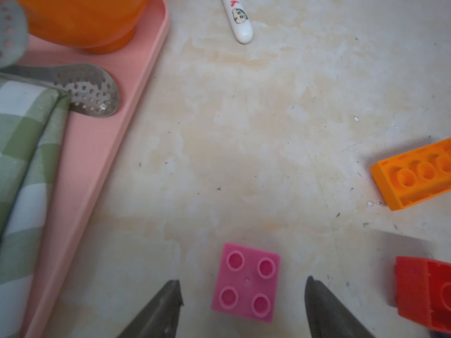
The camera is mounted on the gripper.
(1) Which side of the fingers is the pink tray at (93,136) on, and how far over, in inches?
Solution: 3.9 in to the left
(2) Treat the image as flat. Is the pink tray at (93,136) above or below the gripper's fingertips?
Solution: above
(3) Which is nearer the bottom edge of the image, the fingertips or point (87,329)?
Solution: point (87,329)
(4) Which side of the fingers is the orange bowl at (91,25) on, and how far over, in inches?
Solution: 3.5 in to the left
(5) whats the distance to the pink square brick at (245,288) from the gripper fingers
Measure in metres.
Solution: about 0.006 m
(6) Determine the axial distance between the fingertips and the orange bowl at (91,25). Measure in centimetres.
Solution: about 8.1 cm
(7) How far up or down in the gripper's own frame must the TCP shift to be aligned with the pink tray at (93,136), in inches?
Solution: 2.1 in up
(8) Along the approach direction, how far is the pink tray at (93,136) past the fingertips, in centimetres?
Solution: about 6.7 cm
